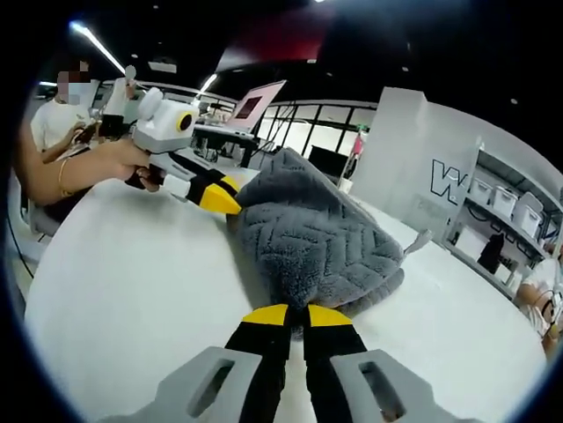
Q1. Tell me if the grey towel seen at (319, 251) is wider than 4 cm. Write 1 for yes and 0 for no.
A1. 1

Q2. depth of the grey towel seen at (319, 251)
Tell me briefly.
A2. Looks like 13 cm.

